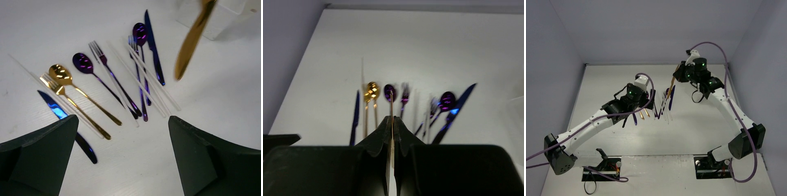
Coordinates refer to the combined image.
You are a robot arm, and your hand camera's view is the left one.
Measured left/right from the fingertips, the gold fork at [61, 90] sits 15 centimetres to the left.
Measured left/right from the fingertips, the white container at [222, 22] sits 22 centimetres to the right.
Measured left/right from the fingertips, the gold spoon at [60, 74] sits 15 centimetres to the left.
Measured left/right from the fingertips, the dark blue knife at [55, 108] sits 16 centimetres to the left.
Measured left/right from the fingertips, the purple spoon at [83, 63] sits 10 centimetres to the left.
